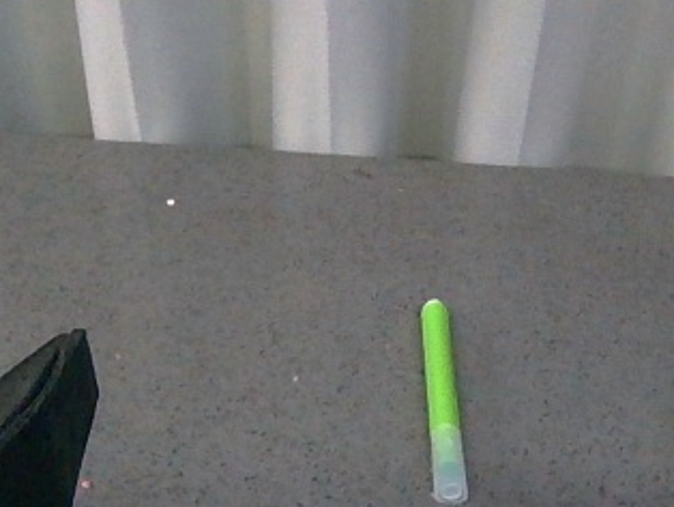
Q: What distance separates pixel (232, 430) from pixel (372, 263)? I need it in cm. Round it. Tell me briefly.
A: The straight-line distance between pixel (232, 430) and pixel (372, 263) is 16 cm.
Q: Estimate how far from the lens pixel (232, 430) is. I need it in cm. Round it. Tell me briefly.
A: The distance between the lens and pixel (232, 430) is 44 cm.
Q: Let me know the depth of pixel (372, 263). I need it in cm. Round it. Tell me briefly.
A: The depth of pixel (372, 263) is 56 cm.
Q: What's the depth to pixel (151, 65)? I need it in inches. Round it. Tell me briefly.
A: The range from the camera to pixel (151, 65) is 25 in.
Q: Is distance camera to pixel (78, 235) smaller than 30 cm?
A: no
